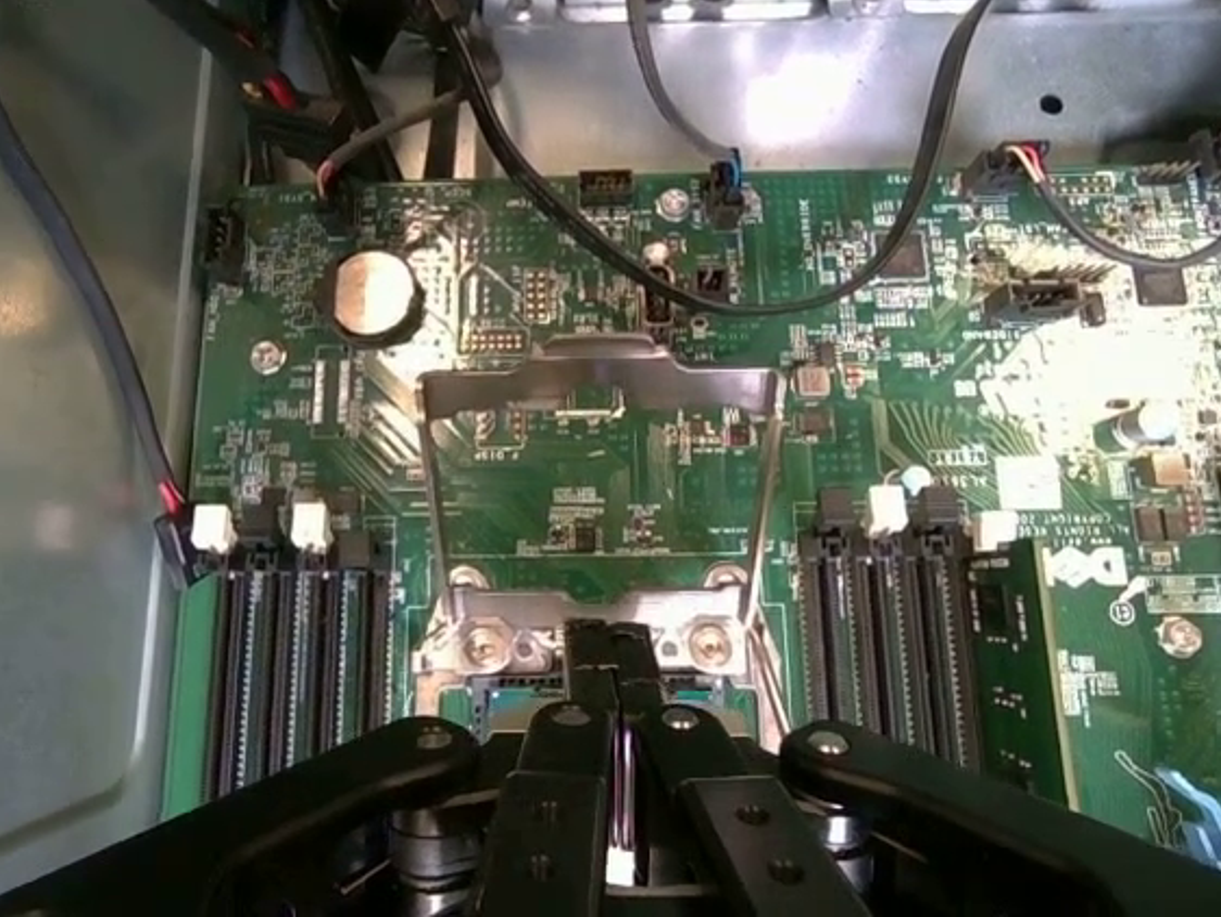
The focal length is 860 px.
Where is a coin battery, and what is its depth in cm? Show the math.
Position in the image: (374, 292)
Opposite edges: (378, 248), (378, 348)
Span in the image = 348 - 248 = 100 px
True span ≈ 2.3 cm
Distance from the camera = focal length · true span / span in the image = 860 · 2.3 / 100 = 19.8 cm
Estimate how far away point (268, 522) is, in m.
0.170
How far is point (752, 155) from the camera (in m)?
0.220
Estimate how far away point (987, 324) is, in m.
0.192
